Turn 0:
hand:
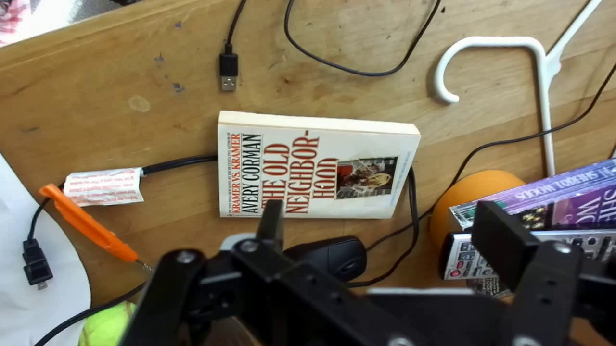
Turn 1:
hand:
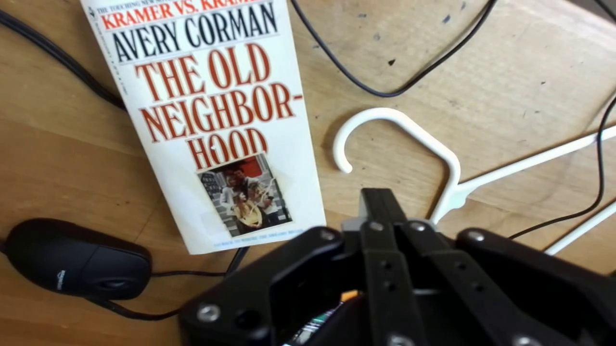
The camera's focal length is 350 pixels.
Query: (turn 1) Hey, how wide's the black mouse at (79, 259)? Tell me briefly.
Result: About 5.2 centimetres.
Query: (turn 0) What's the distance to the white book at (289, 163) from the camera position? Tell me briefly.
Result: Looks like 31.7 centimetres.
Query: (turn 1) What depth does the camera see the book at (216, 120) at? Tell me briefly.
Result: 21.9 centimetres.
